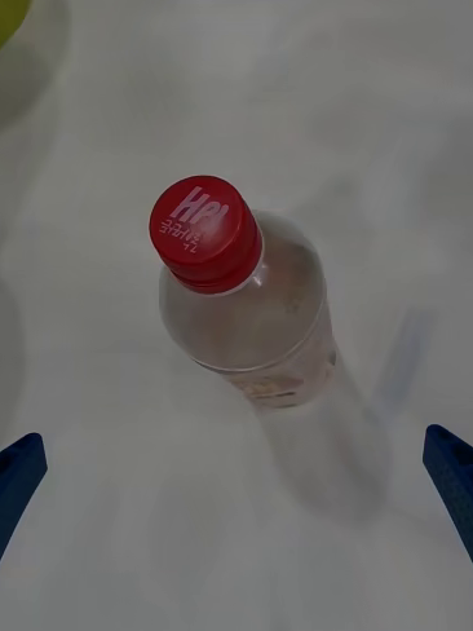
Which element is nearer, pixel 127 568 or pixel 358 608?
pixel 358 608

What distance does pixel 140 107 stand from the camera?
0.428 meters

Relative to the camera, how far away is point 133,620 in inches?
12.59

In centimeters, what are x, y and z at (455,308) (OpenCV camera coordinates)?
(14.2, -0.5, 32.8)

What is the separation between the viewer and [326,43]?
40.7 cm

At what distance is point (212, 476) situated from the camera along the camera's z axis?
1.092 feet

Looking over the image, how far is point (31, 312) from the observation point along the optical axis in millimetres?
395

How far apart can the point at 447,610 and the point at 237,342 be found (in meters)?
0.218

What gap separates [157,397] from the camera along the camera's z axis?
1.165ft

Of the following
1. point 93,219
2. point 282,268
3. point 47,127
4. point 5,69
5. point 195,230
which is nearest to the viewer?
point 195,230

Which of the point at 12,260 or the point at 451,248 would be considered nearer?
the point at 451,248

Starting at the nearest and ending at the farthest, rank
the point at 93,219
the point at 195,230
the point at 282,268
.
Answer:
the point at 195,230
the point at 282,268
the point at 93,219

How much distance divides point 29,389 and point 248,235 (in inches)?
11.33

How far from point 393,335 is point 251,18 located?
301 millimetres

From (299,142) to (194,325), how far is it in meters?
0.251

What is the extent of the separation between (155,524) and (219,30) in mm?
398

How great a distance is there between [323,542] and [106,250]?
0.847 ft

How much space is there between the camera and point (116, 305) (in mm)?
381

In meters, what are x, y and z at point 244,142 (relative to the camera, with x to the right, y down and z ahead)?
(0.007, -0.136, 0.396)

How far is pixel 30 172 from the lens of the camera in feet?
1.423

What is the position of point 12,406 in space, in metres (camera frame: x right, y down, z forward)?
(-0.166, 0.067, 0.377)

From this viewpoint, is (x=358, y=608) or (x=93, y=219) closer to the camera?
(x=358, y=608)

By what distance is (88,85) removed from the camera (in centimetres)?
44.7
